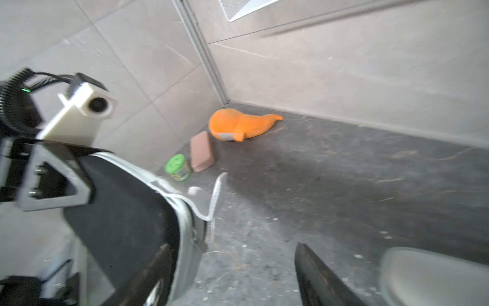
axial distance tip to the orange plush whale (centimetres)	42.6
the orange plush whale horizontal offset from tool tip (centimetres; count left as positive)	-0.4
